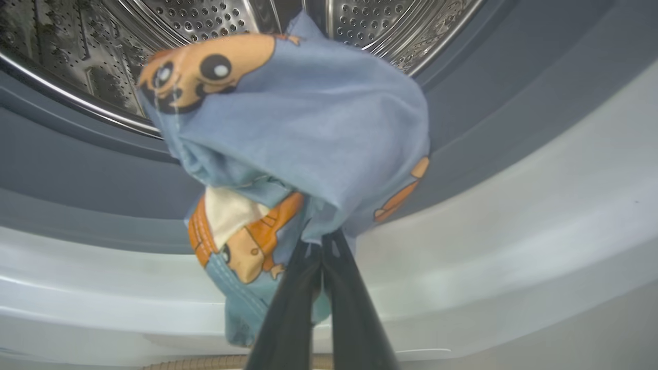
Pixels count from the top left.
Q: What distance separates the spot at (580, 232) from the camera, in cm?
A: about 10.9 cm
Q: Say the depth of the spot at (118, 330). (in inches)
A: about 6.4 in
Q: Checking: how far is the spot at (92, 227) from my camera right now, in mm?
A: about 115 mm
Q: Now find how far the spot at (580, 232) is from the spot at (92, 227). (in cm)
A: about 22.7 cm
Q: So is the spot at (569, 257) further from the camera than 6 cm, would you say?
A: yes
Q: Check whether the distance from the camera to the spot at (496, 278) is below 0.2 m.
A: yes
